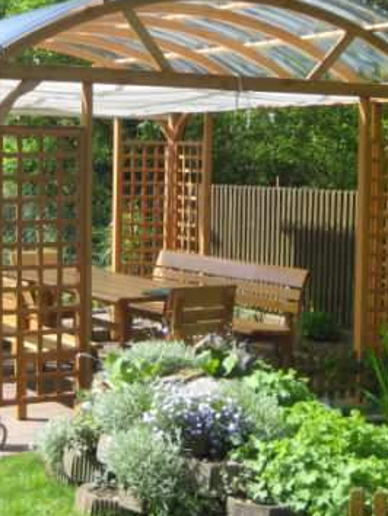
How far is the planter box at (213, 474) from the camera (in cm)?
448.0
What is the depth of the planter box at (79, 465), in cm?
512.1
